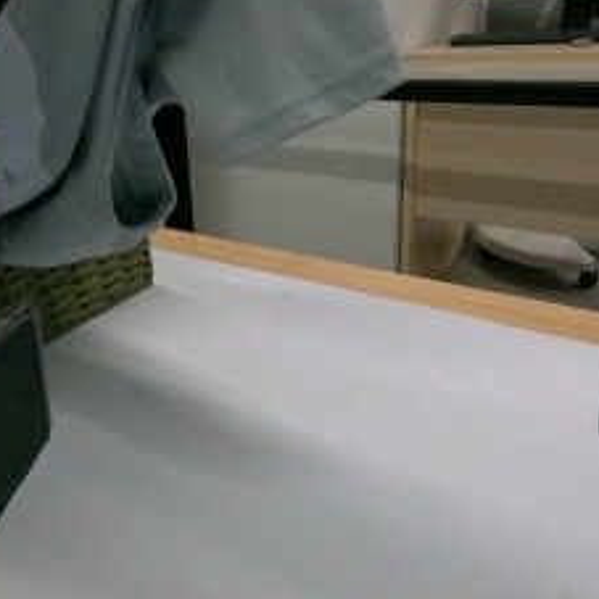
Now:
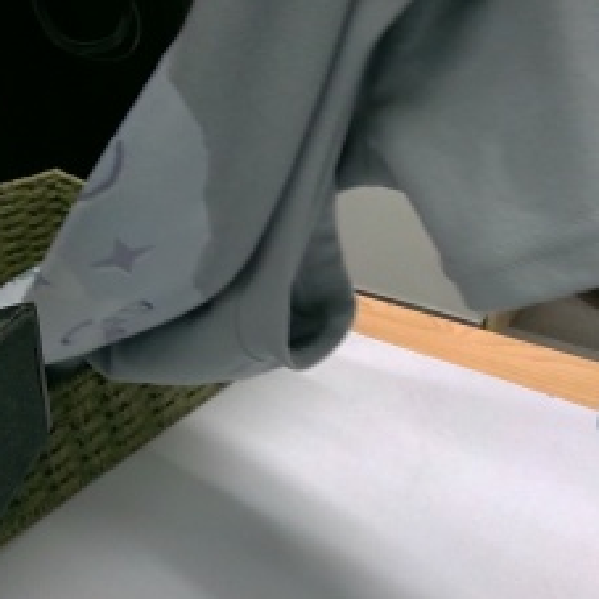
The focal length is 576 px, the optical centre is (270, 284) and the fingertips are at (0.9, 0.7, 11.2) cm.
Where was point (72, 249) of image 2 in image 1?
out of view
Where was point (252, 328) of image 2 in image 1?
[89, 201]
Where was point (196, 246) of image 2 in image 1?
[36, 129]
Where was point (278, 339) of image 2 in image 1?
[107, 206]
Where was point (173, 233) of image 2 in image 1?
[18, 116]
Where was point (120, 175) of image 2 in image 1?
out of view
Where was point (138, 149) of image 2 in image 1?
out of view
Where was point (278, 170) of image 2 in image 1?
[85, 80]
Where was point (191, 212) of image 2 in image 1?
[29, 104]
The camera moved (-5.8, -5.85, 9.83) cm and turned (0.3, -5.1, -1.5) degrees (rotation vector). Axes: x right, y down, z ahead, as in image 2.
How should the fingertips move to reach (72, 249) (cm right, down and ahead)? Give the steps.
Match in image 1: out of view, so can't triangulate
Estimated depth ≈ 15.1 cm
Right of the camera = (x - centre x) × depth / focal length = (72 - 270) × 15.1 / 576 = -5.2 cm
Down from the camera = (y - centre y) × depth / focal length = (249 - 284) × 15.1 / 576 = -0.9 cm
From the fingertips = (right, down, depth) - fingertips = (-5.2, -0.9, 15.1) - (0.9, 0.7, 11.2) = (-6.1, -1.6, 3.9) cm
Between the fingers? no
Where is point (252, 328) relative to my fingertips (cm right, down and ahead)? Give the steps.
Match in image 1: (89, 201)
Lens distortion: small
Corrected for the turn = (89, 201) rotated by (-0.3, 5.1, 1.5) degrees = (146, 202)
Parallax in y = 202 - 328 = -126 px
Pixels from centre = 202 - 284 = -82 px
Depth = (focal length × move down - pixels from centre × move ahead) / parallax = (576 × (-5.85) - (-82) × 9.83) / (-126) = (-3369.6 - (-806.06)) / (-126) = -2563.54 / (-126) = 20.3 cm
Right of the camera = (x - centre x) × depth / focal length = (252 - 270) × 20.3 / 576 = -0.6 cm
Down from the camera = (y - centre y) × depth / focal length = (328 - 284) × 20.3 / 576 = 1.6 cm
From the fingertips = (right, down, depth) - fingertips = (-0.6, 1.6, 20.3) - (0.9, 0.7, 11.2) = (-1.5, 0.9, 9.1) cm
Between the fingers? no
